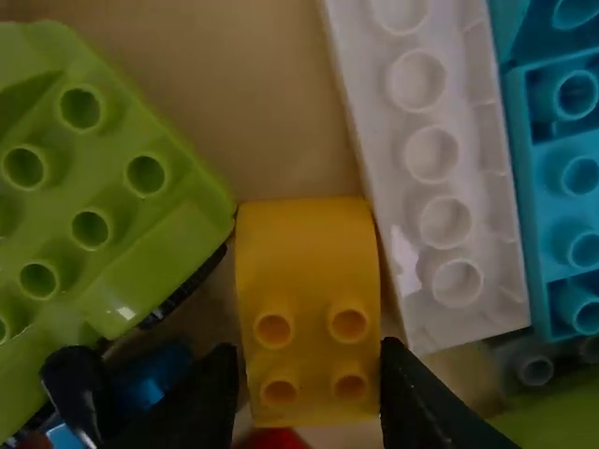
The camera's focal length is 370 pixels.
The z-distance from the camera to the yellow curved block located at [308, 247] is 8.1 cm.
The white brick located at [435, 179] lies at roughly 8.1 cm from the camera.
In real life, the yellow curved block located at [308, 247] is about 5.6 cm long.
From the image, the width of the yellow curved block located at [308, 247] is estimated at 3.2 cm.
